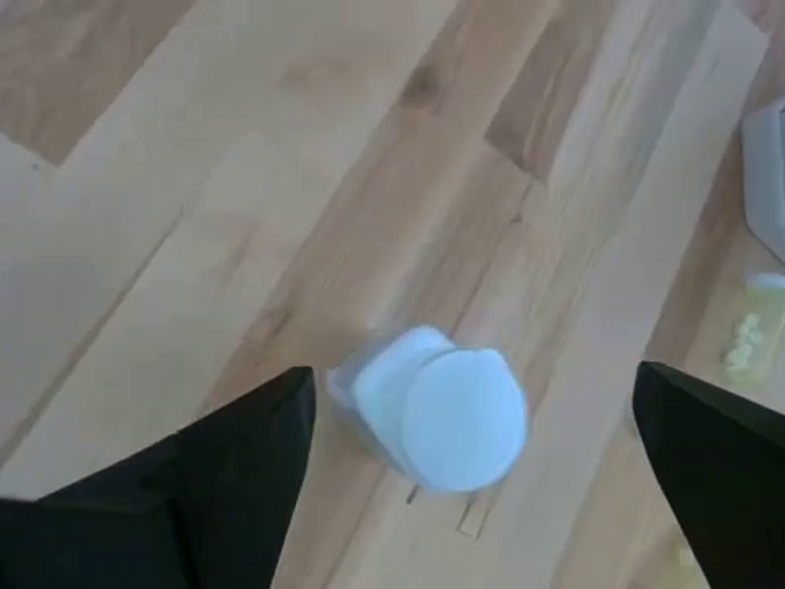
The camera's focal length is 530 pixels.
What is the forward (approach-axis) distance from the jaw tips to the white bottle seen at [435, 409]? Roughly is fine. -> 0.03 m
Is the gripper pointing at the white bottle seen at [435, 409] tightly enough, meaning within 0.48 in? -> No
